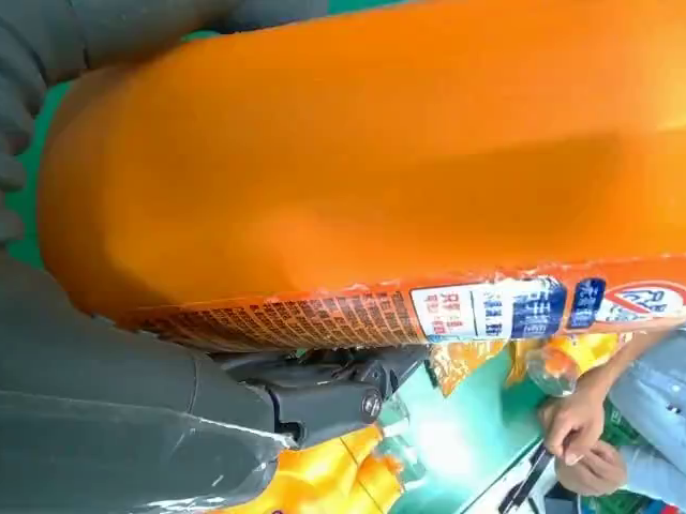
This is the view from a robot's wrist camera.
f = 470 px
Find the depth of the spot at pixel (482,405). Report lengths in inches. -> About 22.3 inches
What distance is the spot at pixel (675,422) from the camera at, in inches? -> About 30.7 inches
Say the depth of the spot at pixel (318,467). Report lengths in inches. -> About 12.5 inches
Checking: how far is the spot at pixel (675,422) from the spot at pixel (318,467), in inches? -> About 29.7 inches
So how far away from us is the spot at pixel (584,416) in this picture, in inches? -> About 23.6 inches
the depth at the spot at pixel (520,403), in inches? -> About 24.9 inches
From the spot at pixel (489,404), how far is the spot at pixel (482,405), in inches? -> About 0.6 inches
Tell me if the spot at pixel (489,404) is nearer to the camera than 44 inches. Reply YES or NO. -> YES
